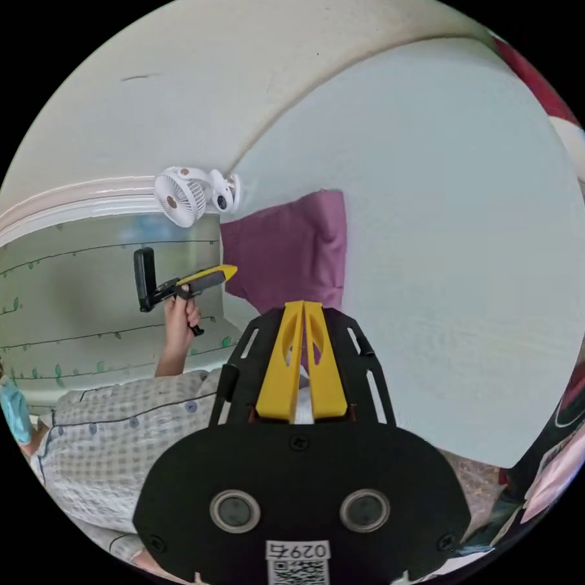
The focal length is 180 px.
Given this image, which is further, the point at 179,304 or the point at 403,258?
the point at 179,304

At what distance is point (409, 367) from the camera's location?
0.642 ft

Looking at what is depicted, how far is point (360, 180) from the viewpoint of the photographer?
222 mm

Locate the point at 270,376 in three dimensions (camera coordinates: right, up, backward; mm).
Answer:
(-9, -35, -70)

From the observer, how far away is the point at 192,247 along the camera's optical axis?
0.739 meters

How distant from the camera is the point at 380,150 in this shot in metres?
0.187

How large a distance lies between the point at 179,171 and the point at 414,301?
1.983ft

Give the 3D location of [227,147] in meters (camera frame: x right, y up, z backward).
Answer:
(-0.212, 0.464, -0.456)

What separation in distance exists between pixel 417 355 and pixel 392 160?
255 millimetres

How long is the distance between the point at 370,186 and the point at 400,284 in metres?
0.140

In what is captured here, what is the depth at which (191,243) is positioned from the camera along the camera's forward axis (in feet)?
2.407

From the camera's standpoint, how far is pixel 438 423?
155mm

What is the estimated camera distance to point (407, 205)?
0.178 meters

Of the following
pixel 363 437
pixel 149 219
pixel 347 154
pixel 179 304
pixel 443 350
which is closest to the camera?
pixel 363 437

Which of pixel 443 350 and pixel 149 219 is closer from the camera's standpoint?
pixel 443 350

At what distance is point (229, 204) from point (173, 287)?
368 mm

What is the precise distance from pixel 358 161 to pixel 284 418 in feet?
1.000

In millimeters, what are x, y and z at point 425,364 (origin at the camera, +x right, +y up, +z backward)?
(167, -89, -178)

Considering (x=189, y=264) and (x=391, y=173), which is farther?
(x=189, y=264)

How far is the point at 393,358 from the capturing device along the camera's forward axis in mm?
214

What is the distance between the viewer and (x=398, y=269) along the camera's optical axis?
202 millimetres

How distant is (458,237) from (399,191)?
0.298 ft

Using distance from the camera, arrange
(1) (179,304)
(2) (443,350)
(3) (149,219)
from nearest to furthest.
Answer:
(2) (443,350), (1) (179,304), (3) (149,219)
